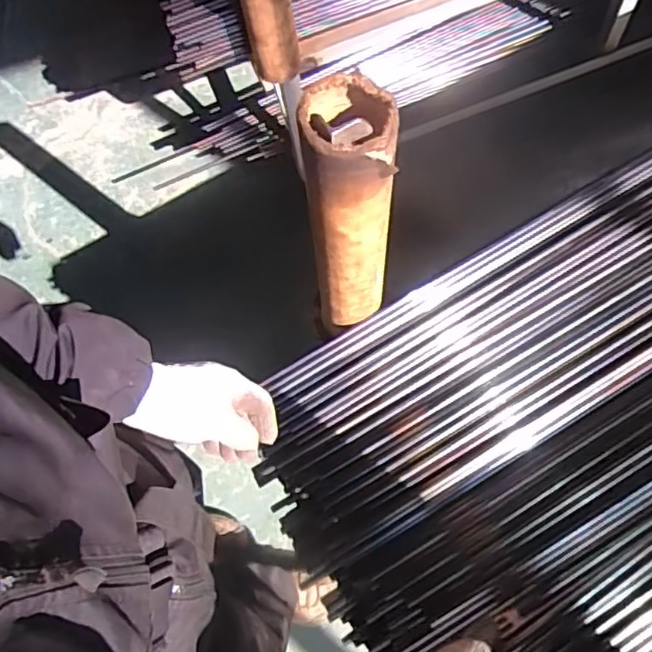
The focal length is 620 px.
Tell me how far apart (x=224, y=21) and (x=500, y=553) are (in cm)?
101.7

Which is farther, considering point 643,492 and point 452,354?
point 452,354

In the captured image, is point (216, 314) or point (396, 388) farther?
point (216, 314)

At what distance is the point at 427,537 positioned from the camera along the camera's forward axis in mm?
751

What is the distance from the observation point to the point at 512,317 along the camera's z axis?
0.864 meters

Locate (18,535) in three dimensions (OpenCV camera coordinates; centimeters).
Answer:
(-14.3, 9.7, 28.8)

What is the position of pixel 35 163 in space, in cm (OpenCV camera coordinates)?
(-89.8, -50.1, 192.0)

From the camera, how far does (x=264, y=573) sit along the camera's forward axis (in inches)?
50.71

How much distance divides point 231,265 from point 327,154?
1.232 metres

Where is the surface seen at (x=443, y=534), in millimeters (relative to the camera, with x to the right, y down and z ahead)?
(142, 252, 750)

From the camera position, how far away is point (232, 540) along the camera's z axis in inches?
54.40

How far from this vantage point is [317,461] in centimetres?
81.3

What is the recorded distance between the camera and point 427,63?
165.9cm

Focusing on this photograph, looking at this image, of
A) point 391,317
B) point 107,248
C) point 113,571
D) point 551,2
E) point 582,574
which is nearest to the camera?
point 113,571

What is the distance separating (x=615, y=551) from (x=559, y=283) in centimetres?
35.8

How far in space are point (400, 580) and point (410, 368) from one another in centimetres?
27.1

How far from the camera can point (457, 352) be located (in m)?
0.856

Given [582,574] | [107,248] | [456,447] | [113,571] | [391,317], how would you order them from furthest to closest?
[107,248] > [391,317] > [456,447] > [582,574] > [113,571]

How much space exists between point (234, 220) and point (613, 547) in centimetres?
131.5

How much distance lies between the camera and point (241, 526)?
142.1cm

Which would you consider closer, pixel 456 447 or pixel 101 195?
pixel 456 447

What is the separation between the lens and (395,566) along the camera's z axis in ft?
2.426

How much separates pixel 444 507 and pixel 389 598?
125mm
